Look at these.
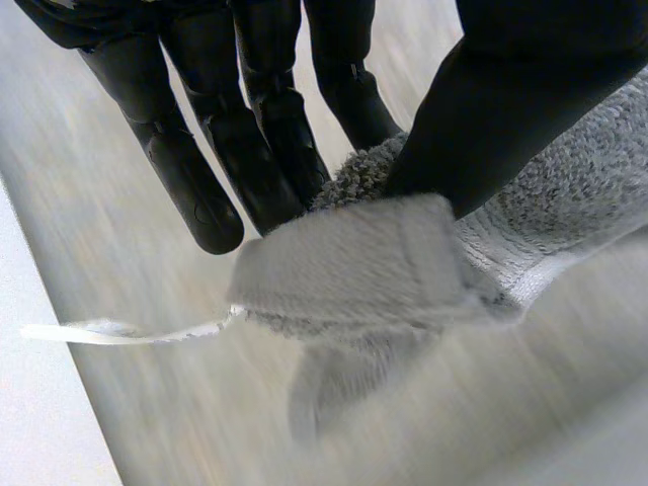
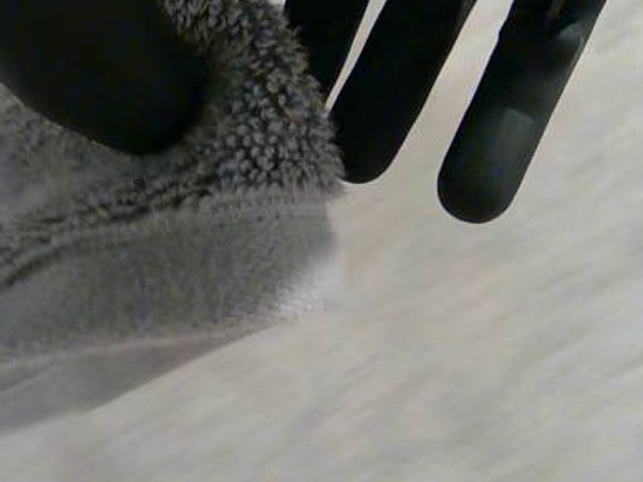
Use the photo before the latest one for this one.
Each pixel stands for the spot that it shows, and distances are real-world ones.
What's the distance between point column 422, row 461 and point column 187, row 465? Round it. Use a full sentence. Going straight from point column 422, row 461 to point column 187, row 465 covers 33 centimeters.
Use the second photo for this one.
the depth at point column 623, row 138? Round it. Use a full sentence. Point column 623, row 138 appears at a camera distance of 51 centimeters.
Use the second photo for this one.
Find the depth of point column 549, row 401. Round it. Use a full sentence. The distance from the camera to point column 549, row 401 is 50 centimeters.
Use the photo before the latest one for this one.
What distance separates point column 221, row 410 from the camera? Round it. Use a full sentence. Looking through the camera, point column 221, row 410 is about 56 centimeters away.
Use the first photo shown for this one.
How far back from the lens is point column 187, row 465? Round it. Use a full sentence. Relative to the camera, point column 187, row 465 sits at a depth of 56 centimeters.
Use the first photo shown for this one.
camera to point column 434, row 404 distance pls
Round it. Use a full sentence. The estimated depth of point column 434, row 404 from the camera is 56 centimeters.
